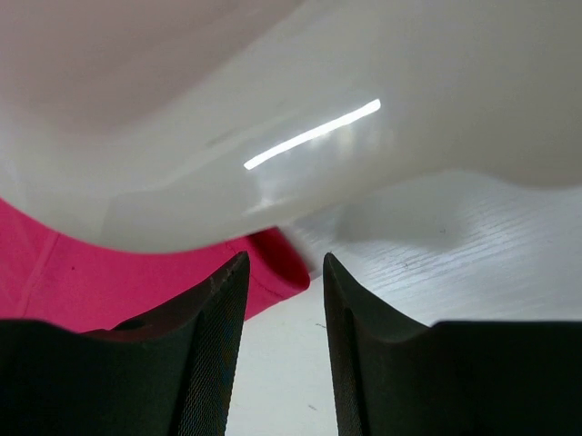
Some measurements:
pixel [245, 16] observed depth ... 13 cm
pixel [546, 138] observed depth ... 11 cm
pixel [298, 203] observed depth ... 16 cm
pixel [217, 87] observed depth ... 15 cm
